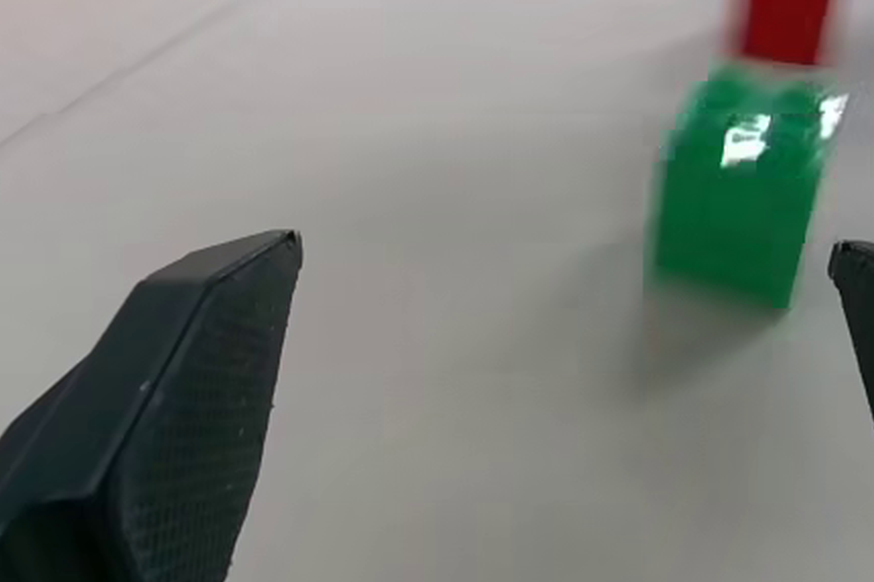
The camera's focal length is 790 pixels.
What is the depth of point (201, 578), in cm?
6.9
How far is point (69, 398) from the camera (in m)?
0.062
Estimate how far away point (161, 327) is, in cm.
6.9
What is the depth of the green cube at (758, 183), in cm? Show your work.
Physical span ≈ 3.2 cm
Edges: (664, 157), (813, 199)
Apparent span = √((813 - 664)² + (199 - 157)²) = 155 px
Depth = focal length · physical span / apparent span = 790 · 3.2 / 155 = 16.3 cm
